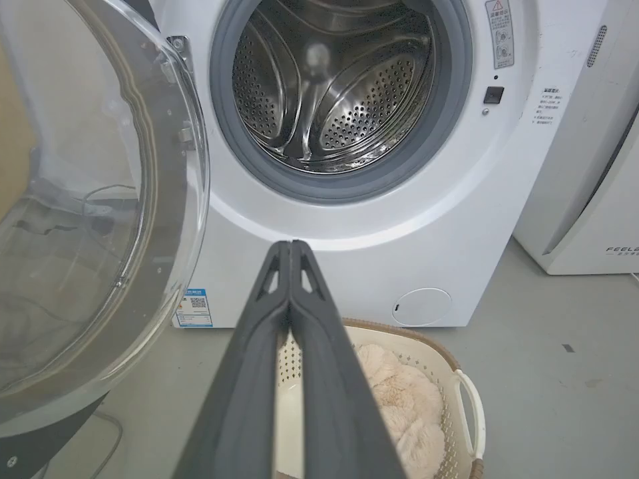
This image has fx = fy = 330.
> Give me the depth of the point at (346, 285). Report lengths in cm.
Around 60.3 cm
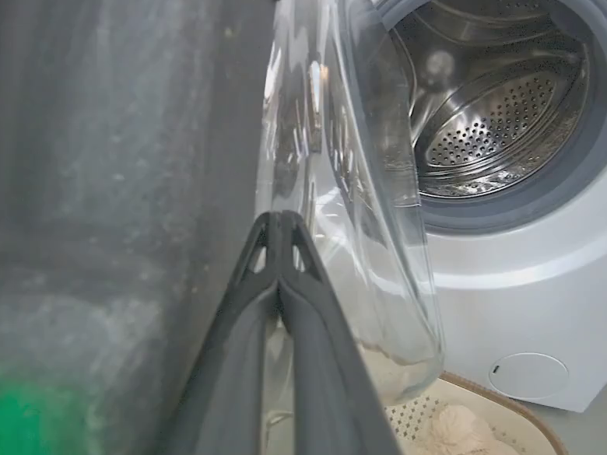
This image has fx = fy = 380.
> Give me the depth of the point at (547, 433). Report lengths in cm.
Around 47.8 cm
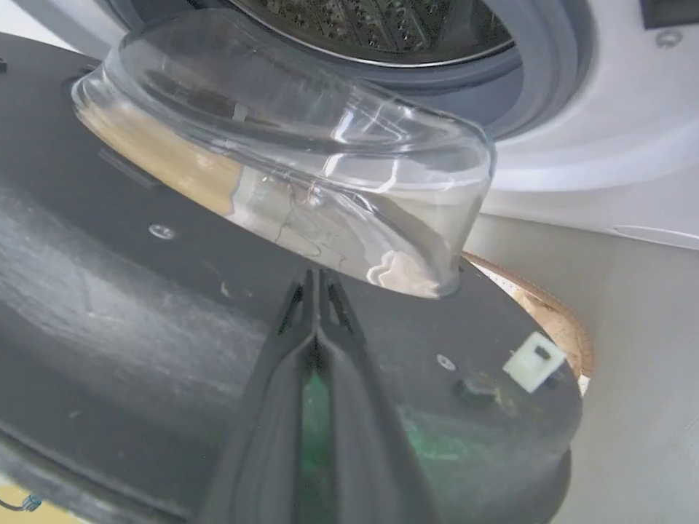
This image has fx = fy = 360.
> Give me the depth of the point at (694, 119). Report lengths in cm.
Around 19.6 cm
